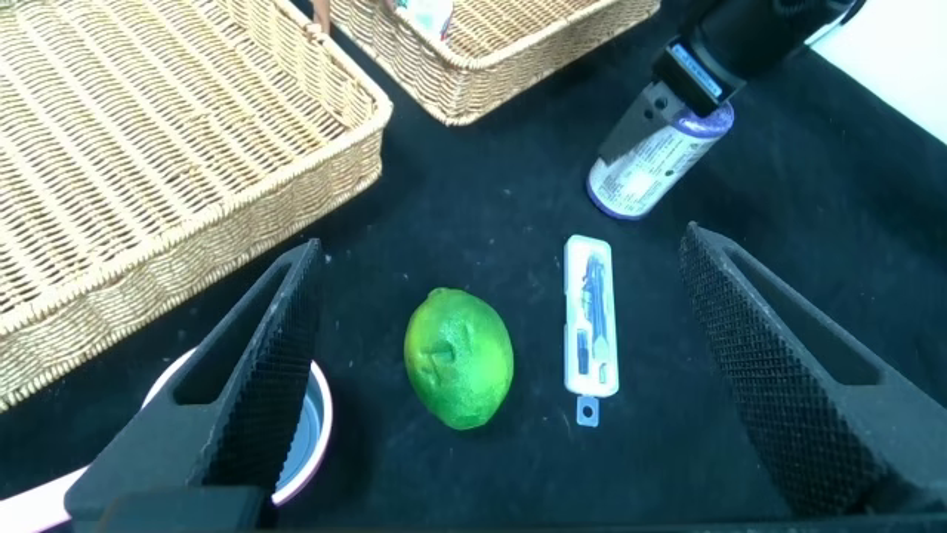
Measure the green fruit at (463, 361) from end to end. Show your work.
Actual size: about 7.0 cm
Edge pixels: (411, 318), (504, 395)
Apparent size = sqrt((504 - 411)^2 + (395 - 318)^2) = 121 px
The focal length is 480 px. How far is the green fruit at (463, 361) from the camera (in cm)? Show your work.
Distance from the camera = focal length * actual size / apparent size = 480 * 7.0 / 121 = 27.8 cm
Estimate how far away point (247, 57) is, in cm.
40.4
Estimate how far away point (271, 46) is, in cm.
39.6
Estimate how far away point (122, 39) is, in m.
0.378
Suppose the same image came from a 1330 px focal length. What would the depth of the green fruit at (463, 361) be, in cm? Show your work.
Distance from the camera = focal length * actual size / apparent size = 1330 * 7.0 / 121 = 76.9 cm
